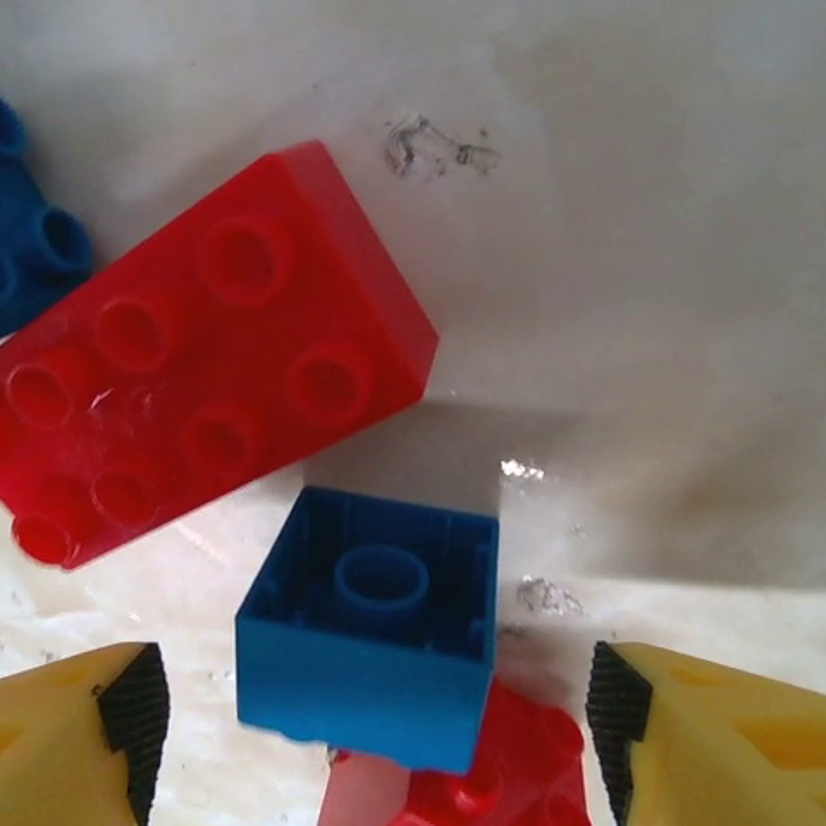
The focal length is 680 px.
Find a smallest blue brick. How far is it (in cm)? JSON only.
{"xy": [365, 618], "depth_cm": 8.3}
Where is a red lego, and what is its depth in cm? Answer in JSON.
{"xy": [258, 331], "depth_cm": 7.6}
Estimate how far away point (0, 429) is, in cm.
8.9
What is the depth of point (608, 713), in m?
0.09
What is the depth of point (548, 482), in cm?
10.1
